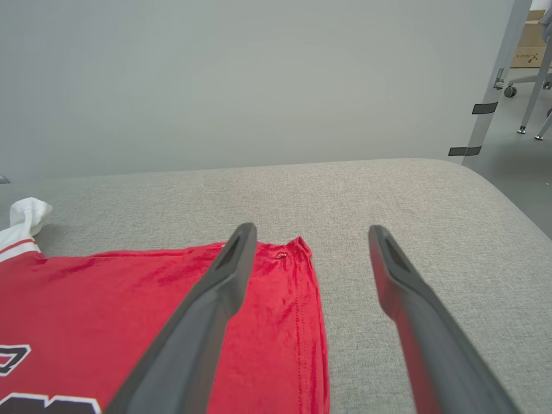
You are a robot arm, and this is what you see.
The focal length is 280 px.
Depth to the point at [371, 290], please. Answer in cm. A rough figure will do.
24 cm
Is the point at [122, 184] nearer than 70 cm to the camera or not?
yes
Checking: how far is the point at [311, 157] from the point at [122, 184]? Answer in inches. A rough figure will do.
15 in
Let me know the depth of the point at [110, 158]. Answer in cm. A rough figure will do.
70 cm
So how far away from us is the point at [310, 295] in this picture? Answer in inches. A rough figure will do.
9 in
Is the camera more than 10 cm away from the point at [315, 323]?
yes
